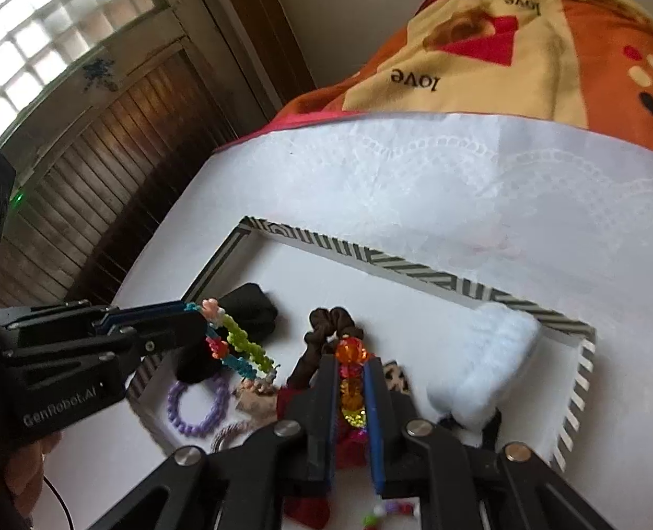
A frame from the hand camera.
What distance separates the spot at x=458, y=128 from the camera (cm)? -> 25.8 cm or so.
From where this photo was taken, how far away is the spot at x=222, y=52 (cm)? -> The camera is 51.7 cm from the spot at x=222, y=52.
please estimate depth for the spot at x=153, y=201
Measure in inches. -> The spot at x=153, y=201 sits about 20.4 in away.
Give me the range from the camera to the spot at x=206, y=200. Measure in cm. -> 41.9 cm from the camera.
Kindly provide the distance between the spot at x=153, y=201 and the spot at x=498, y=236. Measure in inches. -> The distance is about 21.5 in.
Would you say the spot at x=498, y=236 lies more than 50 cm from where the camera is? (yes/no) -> no
